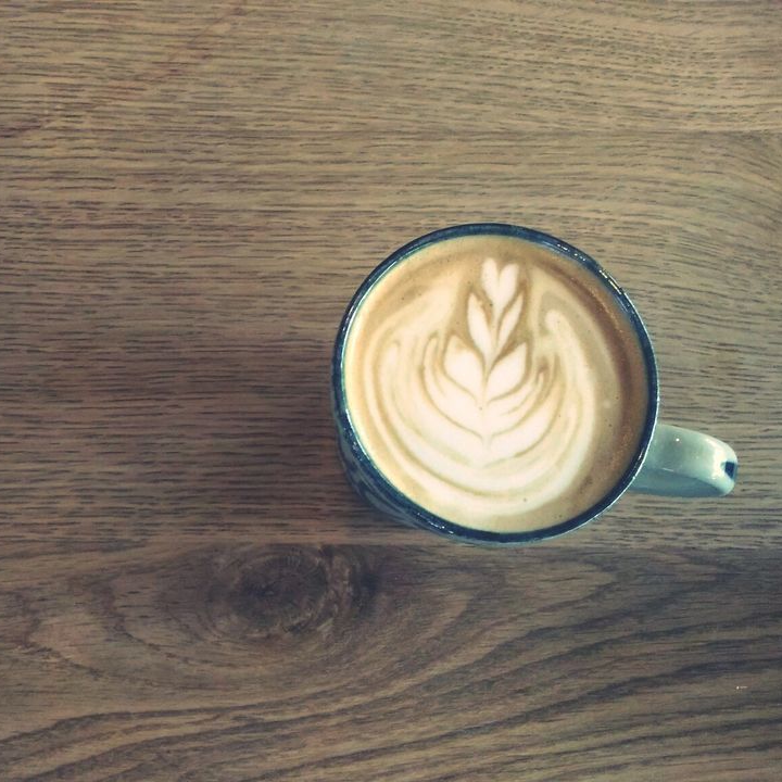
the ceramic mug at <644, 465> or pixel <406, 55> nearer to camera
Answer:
ceramic mug at <644, 465>
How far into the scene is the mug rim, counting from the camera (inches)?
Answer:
15.5
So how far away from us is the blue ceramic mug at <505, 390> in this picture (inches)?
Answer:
16.4
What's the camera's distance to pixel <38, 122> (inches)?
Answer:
18.4
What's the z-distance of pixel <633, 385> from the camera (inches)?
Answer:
16.3
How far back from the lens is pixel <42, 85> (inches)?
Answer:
18.4
